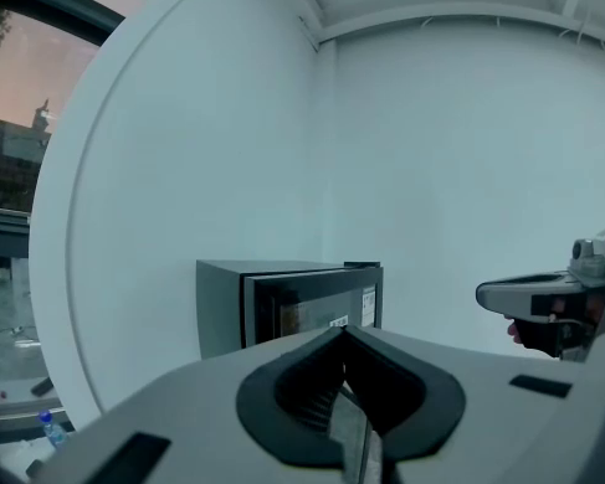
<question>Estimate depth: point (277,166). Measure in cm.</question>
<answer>83.5 centimetres, roughly.</answer>
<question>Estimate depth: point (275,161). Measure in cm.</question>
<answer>81.9 centimetres, roughly.</answer>
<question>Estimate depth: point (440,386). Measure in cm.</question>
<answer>4.0 centimetres, roughly.</answer>
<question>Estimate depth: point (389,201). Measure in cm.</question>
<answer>81.8 centimetres, roughly.</answer>
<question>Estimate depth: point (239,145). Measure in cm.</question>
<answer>65.8 centimetres, roughly.</answer>
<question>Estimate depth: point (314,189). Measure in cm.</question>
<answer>99.6 centimetres, roughly.</answer>
